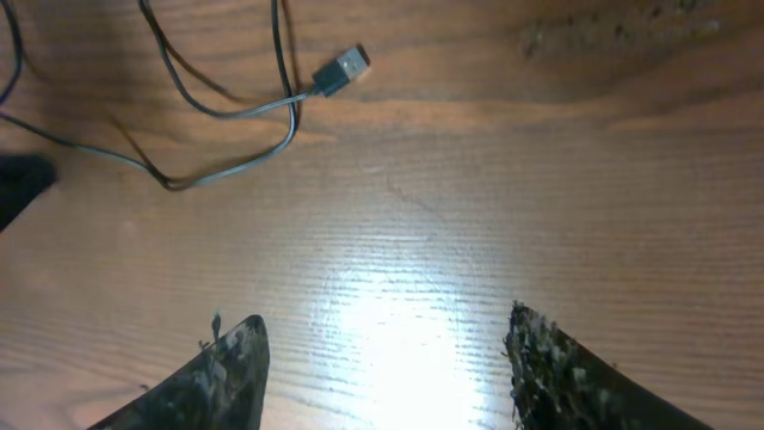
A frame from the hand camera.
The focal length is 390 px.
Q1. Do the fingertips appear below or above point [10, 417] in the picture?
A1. Above

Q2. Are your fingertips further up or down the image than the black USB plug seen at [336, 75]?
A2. Down

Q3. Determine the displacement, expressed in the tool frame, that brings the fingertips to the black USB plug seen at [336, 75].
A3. 0.024 m to the left, 0.052 m up and 0.152 m forward

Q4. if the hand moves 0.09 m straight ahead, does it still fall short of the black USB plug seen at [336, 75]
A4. Yep

